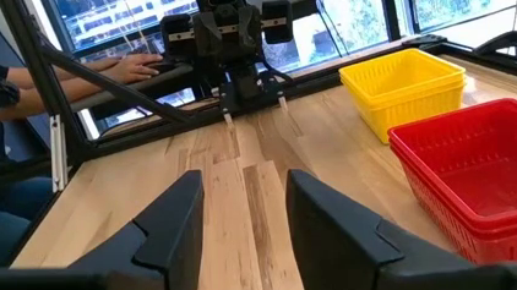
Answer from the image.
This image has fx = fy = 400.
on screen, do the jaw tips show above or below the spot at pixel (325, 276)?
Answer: In the picture, the jaw tips are above the spot at pixel (325, 276).
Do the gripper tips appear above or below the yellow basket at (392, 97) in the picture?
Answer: The gripper tips appear below the yellow basket at (392, 97) in the picture.
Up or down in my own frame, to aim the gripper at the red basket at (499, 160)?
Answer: You'd move down.
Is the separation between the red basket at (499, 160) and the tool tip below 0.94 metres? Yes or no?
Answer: Yes
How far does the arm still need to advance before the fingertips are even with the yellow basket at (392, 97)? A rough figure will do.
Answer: Looks like 14 inches.
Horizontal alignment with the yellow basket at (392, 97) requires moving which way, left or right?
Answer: Right for the yellow basket at (392, 97).
